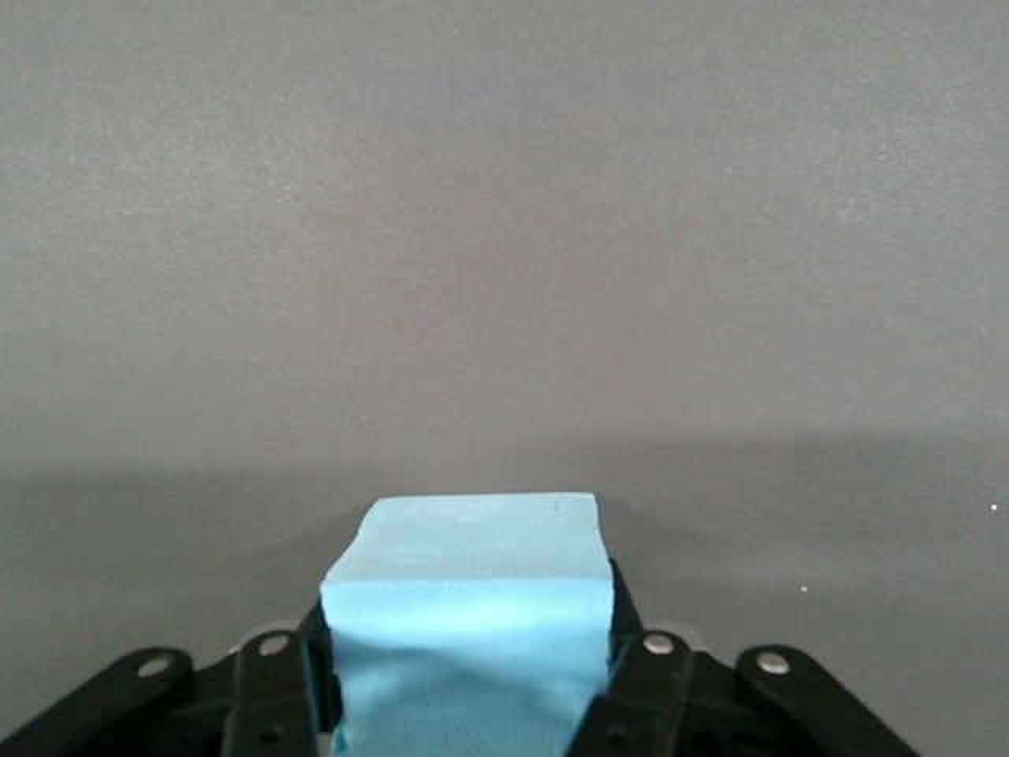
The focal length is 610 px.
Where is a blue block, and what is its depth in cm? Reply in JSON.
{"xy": [467, 606], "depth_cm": 12.0}
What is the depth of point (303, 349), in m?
0.165
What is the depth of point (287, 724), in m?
0.087
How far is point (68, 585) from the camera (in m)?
0.170
